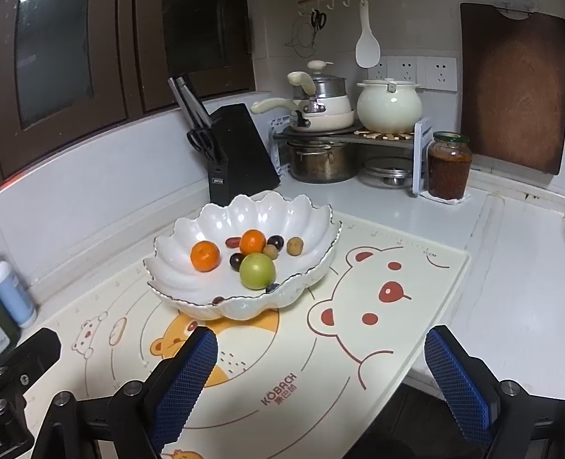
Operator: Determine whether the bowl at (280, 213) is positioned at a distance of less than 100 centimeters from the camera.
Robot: Yes
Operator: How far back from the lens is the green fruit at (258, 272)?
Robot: Roughly 36.2 centimeters
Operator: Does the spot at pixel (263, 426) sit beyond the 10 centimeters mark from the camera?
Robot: Yes
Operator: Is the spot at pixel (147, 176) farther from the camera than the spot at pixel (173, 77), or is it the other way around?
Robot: The spot at pixel (147, 176)
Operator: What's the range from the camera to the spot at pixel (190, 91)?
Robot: Roughly 48.7 centimeters
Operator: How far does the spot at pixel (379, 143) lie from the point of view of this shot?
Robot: Roughly 57.6 centimeters
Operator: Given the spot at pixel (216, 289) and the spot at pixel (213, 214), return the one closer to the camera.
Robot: The spot at pixel (216, 289)
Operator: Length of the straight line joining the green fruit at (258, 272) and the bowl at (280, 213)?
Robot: Roughly 16.1 centimeters
